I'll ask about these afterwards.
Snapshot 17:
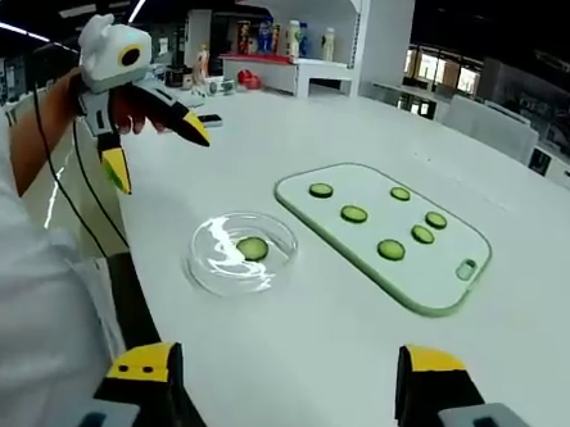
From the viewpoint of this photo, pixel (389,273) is ten inches away.
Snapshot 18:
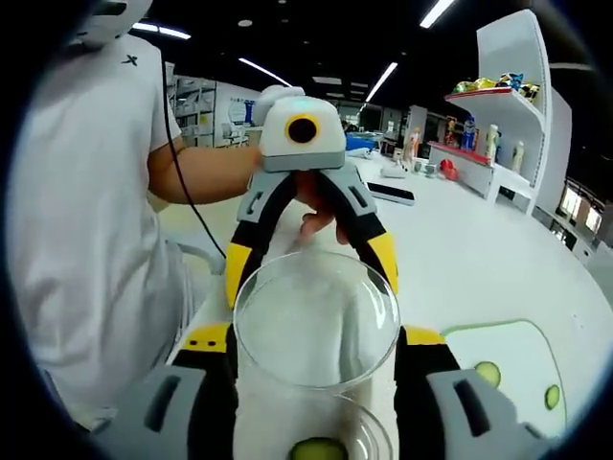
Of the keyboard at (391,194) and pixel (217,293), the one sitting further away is the keyboard at (391,194).
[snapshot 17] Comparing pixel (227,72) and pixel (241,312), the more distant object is pixel (227,72).
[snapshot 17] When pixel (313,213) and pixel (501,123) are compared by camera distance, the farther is pixel (501,123).
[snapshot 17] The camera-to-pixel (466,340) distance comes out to seven inches.
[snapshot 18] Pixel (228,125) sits one hundred eighty-nine inches from the camera.
